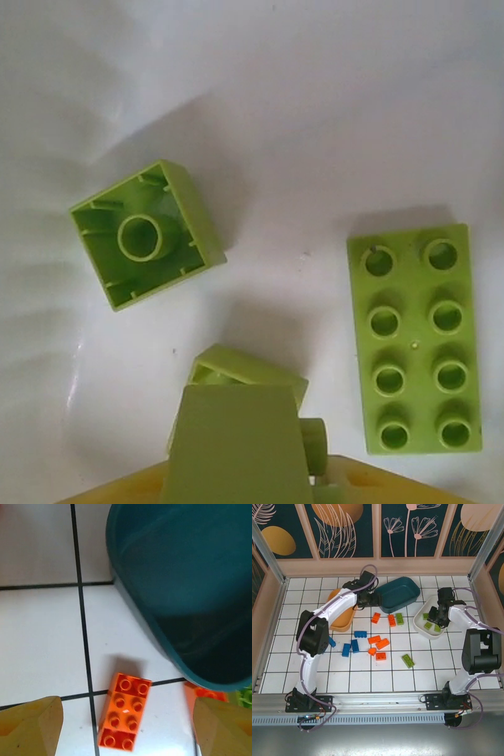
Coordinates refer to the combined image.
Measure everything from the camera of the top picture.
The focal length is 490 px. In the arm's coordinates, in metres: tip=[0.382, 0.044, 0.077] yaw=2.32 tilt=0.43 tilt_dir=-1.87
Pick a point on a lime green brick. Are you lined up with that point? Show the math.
Lime green brick: at (233, 461)
Where the gripper would land: (253, 485)
Error right in the picture ≈ 0.003 m
Error up in the picture ≈ 0.015 m
Picture right, in the arm's axes = (cos(yaw), sin(yaw)) = (cos(2.32), sin(2.32)) = (-0.681, 0.732)
Picture up, in the arm's axes = (-sin(yaw), cos(yaw)) = (-0.732, -0.681)
Move = error right · picture right + error up · picture up = 0.003 · (-0.681, 0.732) + 0.015 · (-0.732, -0.681) = (-0.013, -0.008) m
Target = tip + move = (0.382, 0.044) + (-0.013, -0.008) = (0.369, 0.036) m
Distance to move = √((-0.013)² + (-0.008)²) = 0.015 m
Lined up (within 0.02 m)? 0.015 < 0.02, so yes
